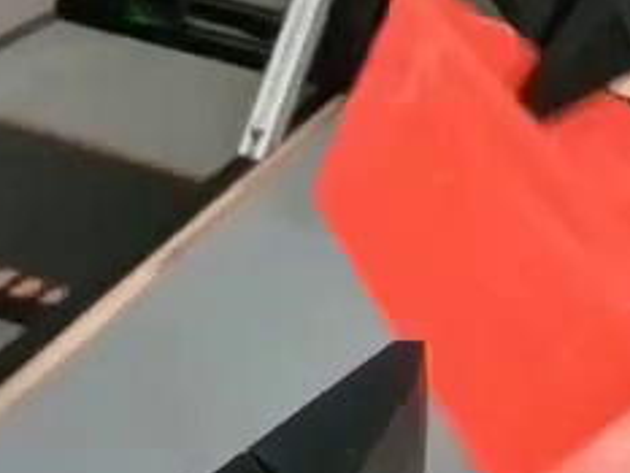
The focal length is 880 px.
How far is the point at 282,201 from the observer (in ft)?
2.000

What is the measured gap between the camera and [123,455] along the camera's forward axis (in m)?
0.451

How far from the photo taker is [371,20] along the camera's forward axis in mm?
693

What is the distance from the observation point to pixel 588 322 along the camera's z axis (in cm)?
14.3

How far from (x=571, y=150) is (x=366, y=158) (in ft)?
0.281

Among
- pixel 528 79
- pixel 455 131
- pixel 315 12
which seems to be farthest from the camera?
pixel 315 12

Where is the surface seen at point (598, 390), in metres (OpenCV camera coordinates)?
(0.047, 0.026, 0.142)

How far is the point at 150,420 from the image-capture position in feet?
1.532

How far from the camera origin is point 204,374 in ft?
1.605

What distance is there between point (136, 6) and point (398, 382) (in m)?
0.778

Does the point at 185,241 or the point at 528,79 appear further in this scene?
the point at 185,241

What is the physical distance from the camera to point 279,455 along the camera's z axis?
78 mm

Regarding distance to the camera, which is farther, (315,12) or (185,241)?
(315,12)

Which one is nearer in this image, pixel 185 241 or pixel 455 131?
pixel 455 131

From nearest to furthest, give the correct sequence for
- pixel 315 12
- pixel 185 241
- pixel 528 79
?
pixel 528 79
pixel 185 241
pixel 315 12

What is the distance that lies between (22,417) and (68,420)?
23 mm

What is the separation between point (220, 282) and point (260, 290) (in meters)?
0.026

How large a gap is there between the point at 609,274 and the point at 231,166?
52.2 cm

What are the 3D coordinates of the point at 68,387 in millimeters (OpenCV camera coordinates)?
(-121, 78, 490)

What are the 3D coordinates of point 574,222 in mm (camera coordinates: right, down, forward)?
(44, -2, 147)

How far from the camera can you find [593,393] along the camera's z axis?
0.142m

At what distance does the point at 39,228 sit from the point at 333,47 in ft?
4.779

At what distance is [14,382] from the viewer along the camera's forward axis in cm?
49.7
